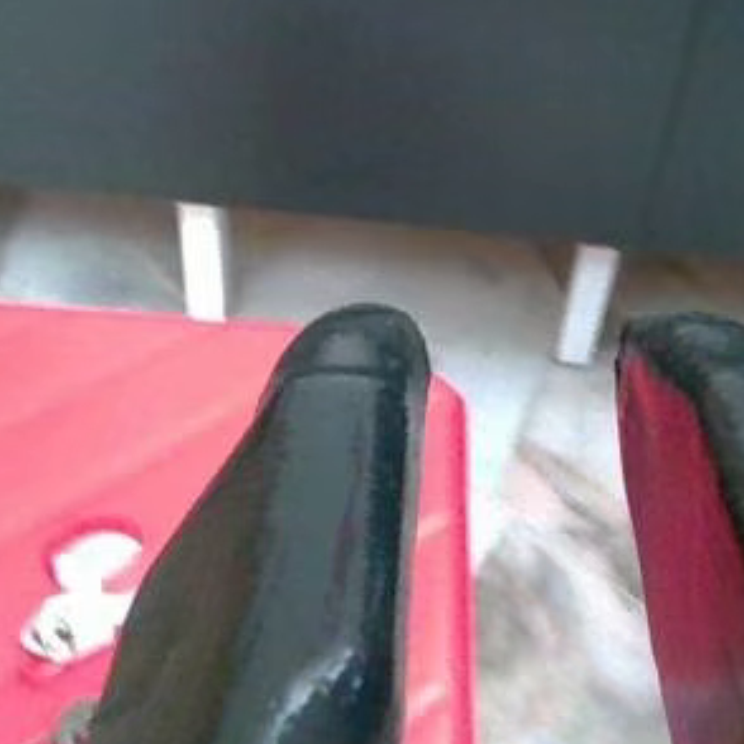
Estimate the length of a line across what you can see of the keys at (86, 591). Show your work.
True size ≈ 5.0 cm
Edge pixels: (56, 663), (113, 530)
Size in pixels = √((113 − 56)² + (663 − 530)²) = 145 px
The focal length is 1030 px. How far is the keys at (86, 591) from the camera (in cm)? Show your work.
Distance = focal length × true size ÷ size in pixels = 1030 × 5.0 ÷ 145 = 35.5 cm
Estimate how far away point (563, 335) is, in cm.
108.9
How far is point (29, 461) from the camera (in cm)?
38.5
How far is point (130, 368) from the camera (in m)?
0.431
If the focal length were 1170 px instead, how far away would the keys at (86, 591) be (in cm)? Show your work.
Distance = focal length × true size ÷ size in pixels = 1170 × 5.0 ÷ 145 = 40.3 cm
